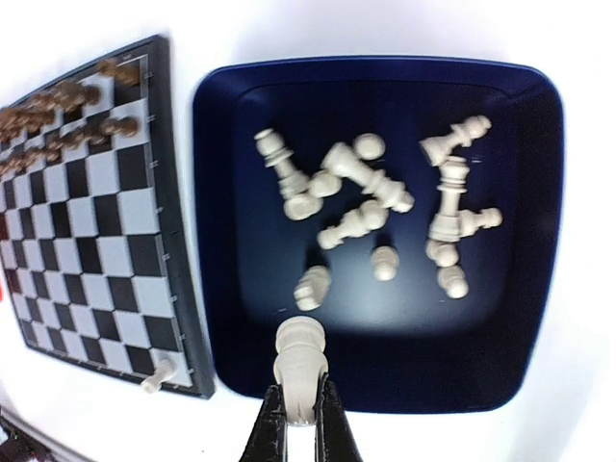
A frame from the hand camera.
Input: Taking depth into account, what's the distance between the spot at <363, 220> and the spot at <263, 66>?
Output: 9.9 centimetres.
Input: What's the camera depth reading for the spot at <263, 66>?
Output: 14.2 centimetres.
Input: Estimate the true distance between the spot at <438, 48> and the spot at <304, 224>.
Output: 14.1 centimetres.
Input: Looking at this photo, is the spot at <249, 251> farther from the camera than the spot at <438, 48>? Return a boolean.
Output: True
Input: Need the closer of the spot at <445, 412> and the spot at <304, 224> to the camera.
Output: The spot at <445, 412>.
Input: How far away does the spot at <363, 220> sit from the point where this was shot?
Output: 18.6 centimetres.
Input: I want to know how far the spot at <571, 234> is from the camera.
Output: 17.3 centimetres.
